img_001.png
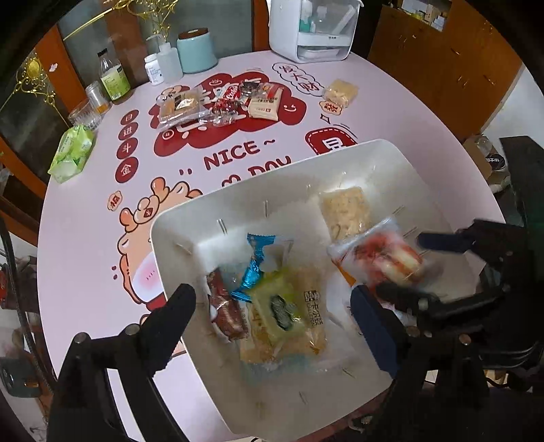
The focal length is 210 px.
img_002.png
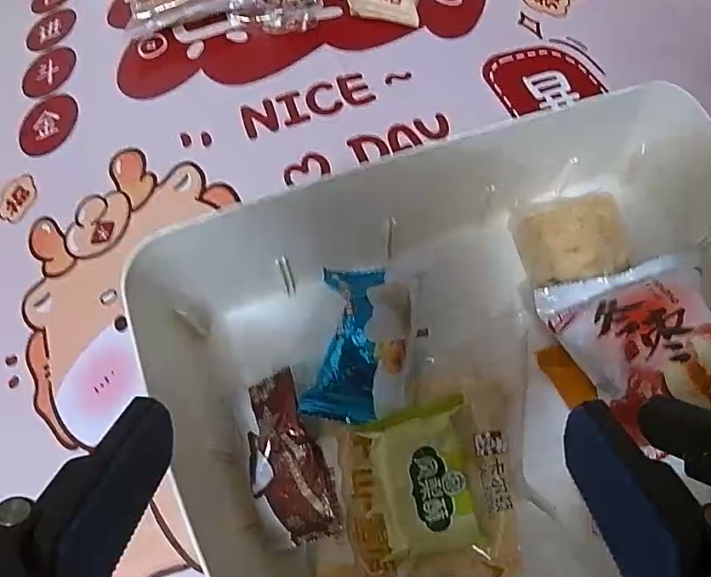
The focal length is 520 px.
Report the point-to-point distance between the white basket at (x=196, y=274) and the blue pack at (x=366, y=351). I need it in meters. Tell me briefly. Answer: Just about 0.089 metres.
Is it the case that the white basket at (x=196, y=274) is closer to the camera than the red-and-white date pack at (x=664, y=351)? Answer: no
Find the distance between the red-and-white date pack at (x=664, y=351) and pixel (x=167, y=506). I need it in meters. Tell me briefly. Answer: 0.253 metres or so.
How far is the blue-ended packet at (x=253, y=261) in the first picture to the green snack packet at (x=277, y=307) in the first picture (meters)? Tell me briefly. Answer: Roughly 0.052 metres.
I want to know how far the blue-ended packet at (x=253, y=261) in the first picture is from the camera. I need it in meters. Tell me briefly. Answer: Roughly 0.210 metres.
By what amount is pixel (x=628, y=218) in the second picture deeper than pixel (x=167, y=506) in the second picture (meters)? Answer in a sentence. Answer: My estimate is 0.062 metres.
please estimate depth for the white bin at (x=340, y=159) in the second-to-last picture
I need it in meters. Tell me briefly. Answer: Approximately 0.239 metres.
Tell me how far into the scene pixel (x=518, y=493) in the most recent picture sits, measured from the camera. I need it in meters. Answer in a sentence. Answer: I'd estimate 0.247 metres.
